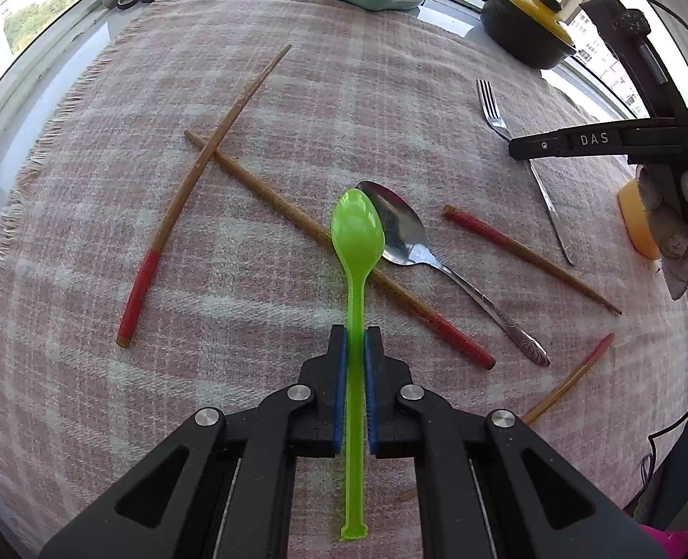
Operator: From the viewpoint of this shot, is the cloth seen at (303, 77) under 10 cm away? Reply YES or NO.
Robot: NO
Operator: Out of the green plastic spoon seen at (355, 240) and the point at (465, 89), which is closer in?
Robot: green plastic spoon seen at (355, 240)
Operator: Depth estimate for the point at (156, 208), please. Measure in centimetres. No need to be exact. Number only.
Robot: 13
Operator: closer to camera: the point at (288, 214) or the point at (570, 357)?
Robot: point at (288, 214)
